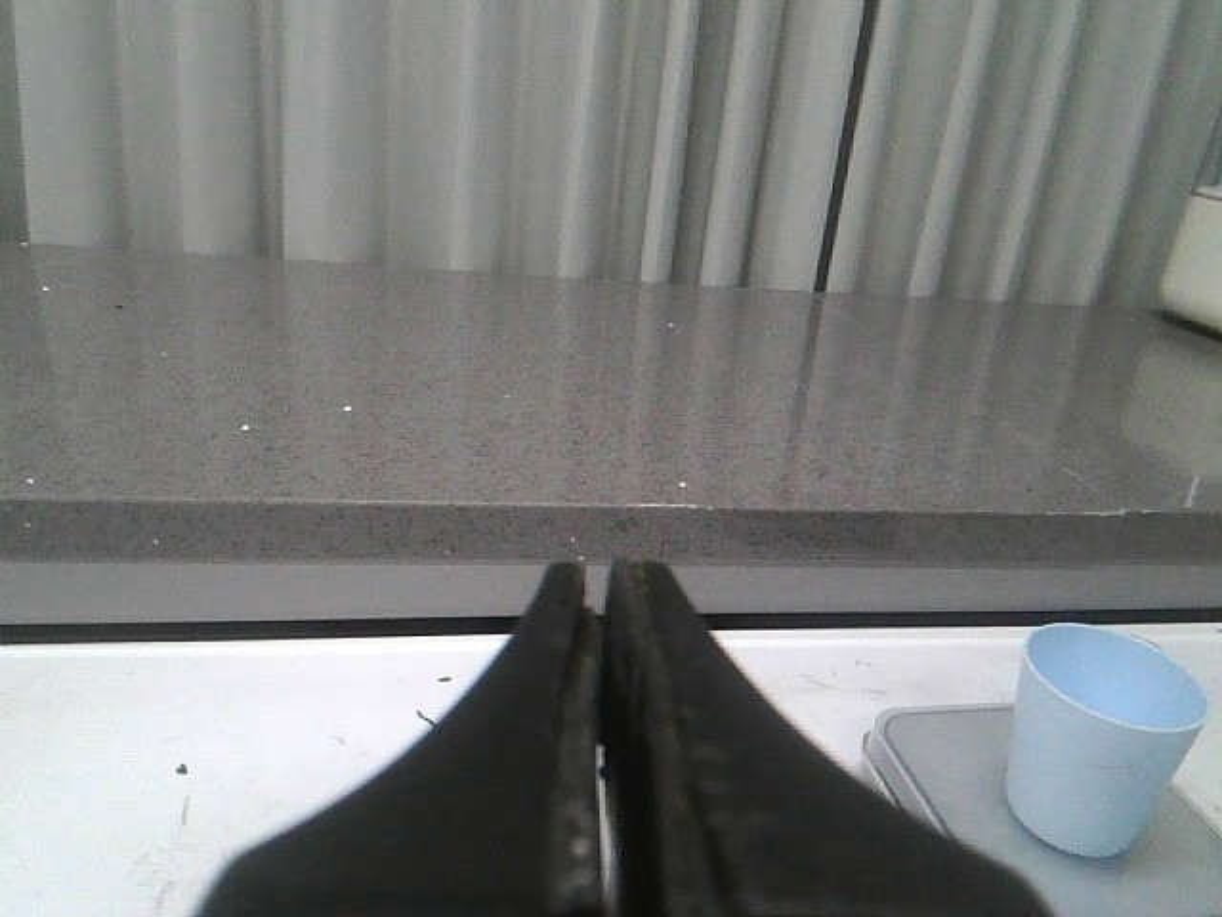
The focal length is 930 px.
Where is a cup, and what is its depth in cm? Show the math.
Location: (1089, 736)
Edges: (1080, 855), (1124, 635)
Apparent span = √((1124 − 1080)² + (855 − 635)²) = 224 px
Actual span ≈ 10.1 cm
Depth = focal length × actual span / apparent span = 930 × 10.1 / 224 = 41.9 cm
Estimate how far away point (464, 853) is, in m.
0.06
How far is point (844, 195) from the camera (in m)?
1.22
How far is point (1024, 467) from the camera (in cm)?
71.6
